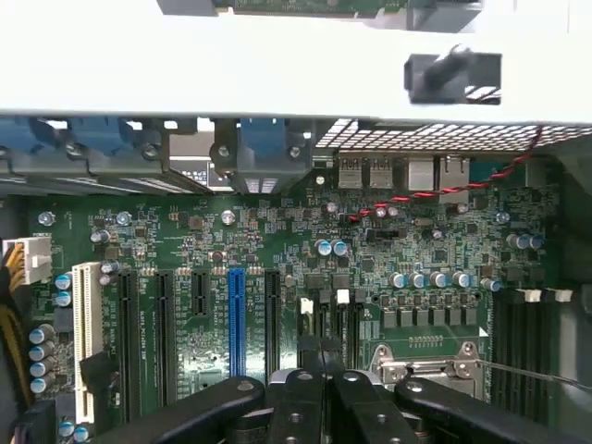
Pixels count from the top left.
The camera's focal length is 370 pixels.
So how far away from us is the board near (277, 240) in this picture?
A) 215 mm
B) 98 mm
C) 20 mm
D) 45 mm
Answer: A
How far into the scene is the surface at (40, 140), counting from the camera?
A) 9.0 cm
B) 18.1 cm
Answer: A
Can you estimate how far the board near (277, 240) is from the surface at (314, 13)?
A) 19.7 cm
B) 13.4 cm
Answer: B
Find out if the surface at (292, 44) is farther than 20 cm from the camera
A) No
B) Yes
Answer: A
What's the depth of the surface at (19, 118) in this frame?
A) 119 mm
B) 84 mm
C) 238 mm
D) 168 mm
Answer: B
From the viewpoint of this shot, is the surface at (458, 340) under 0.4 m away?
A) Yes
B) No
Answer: A
